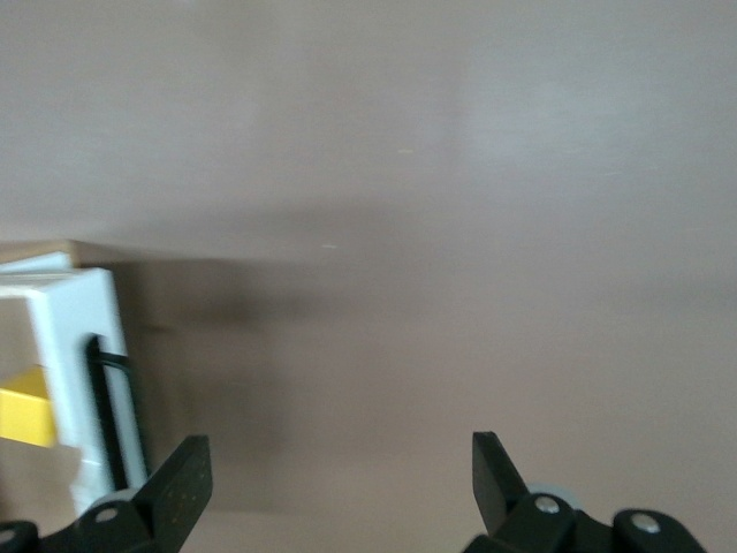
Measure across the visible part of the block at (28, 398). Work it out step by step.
Actual span ≈ 6.9 cm
Opposite edges: (28, 370), (28, 444)
Span in the image = 444 − 370 = 74 px
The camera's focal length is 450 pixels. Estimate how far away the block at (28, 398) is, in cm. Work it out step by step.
Distance = focal length × actual span / span in the image = 450 × 6.9 / 74 = 42.0 cm
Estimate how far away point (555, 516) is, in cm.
10.0
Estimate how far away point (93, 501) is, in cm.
43.3
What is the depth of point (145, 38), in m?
0.479
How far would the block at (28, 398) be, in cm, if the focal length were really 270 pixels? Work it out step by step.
Distance = focal length × actual span / span in the image = 270 × 6.9 / 74 = 25.2 cm
